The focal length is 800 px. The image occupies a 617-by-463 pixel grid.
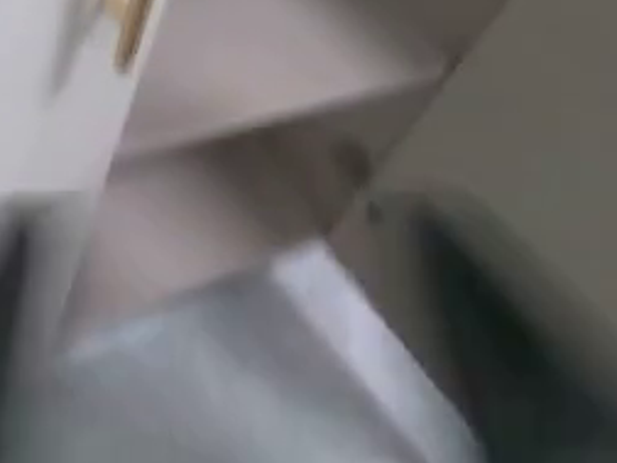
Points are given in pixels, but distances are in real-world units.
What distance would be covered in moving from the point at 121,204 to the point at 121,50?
0.45 metres

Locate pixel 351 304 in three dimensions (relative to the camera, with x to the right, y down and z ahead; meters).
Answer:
(0.052, 0.096, 1.077)

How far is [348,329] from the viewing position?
1.06 metres

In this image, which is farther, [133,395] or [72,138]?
[133,395]

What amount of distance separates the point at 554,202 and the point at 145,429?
47.0 cm

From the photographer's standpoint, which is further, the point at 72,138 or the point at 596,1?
the point at 596,1

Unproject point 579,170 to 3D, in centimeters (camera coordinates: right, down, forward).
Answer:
(22.1, -5.1, 72.2)

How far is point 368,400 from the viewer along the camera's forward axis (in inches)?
39.87

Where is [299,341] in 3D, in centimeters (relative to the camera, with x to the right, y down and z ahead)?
(-1.3, 13.6, 101.1)

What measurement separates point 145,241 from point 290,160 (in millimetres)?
220

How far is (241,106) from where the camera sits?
0.64 meters

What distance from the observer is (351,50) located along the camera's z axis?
2.423ft

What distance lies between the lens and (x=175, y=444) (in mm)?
867

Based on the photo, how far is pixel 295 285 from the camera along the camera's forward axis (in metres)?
1.05

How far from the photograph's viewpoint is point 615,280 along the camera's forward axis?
0.74 metres

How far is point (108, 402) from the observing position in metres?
0.86

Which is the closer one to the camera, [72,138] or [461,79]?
[72,138]

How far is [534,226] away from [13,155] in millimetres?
488

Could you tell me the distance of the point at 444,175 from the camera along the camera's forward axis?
0.81 metres

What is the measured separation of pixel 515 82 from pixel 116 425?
52.0cm

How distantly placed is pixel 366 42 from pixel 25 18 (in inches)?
17.20
